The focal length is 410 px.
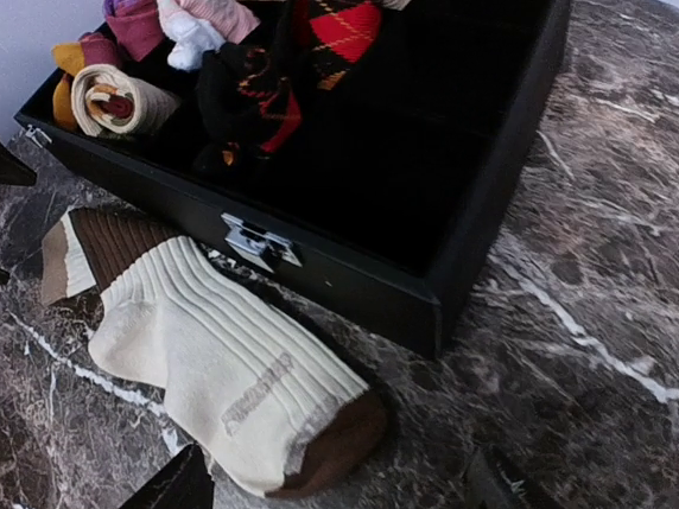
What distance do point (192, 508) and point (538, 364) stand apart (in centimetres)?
14.7

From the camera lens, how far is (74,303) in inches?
9.32

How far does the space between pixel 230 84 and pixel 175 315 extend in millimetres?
117

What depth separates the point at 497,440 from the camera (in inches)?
5.88

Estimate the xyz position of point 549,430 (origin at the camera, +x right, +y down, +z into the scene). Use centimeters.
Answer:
(8.9, 7.4, 14.6)

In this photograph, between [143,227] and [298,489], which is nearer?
[298,489]

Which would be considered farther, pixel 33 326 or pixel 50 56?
pixel 50 56

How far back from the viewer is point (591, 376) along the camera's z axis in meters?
0.15

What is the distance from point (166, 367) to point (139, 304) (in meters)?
0.04

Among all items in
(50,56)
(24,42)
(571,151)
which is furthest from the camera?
(50,56)

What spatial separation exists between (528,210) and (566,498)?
0.14 metres

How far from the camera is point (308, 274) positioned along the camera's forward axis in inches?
5.95

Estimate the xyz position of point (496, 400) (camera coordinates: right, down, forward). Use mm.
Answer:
(67, 62, 157)

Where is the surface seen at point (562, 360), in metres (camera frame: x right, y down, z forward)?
(0.099, 0.046, 0.158)

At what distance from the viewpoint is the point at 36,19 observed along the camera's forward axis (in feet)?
1.28

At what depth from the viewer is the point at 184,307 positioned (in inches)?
7.80

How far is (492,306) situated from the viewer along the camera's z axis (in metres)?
0.18

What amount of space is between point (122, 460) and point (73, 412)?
0.05 m

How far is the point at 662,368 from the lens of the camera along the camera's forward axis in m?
0.14

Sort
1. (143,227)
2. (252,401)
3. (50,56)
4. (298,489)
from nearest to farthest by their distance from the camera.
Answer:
(298,489) < (252,401) < (143,227) < (50,56)

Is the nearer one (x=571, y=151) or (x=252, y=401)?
(x=252, y=401)

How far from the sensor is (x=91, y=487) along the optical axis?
175 mm

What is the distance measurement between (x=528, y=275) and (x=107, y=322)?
218 millimetres
